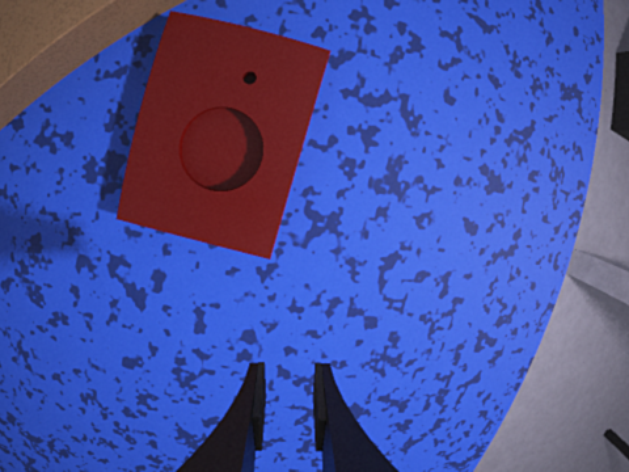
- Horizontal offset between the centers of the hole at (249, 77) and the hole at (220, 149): 33 mm
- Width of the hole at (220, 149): 36 mm
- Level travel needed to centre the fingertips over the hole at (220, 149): 66 mm
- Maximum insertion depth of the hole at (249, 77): 10 mm
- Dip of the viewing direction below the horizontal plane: 74 degrees
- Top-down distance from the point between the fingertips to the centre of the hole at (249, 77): 93 mm
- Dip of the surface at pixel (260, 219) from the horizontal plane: 0 degrees
